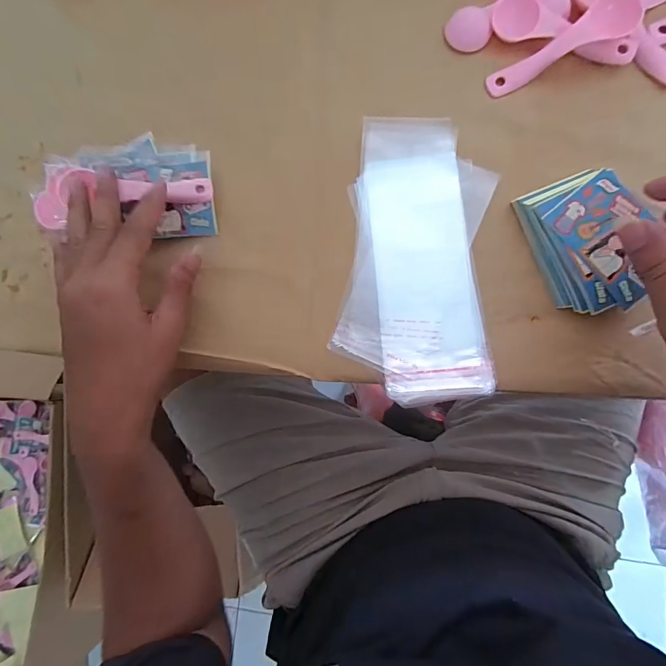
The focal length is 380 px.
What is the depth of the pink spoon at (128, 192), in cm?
30.0
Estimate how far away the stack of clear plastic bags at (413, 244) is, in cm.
29.6
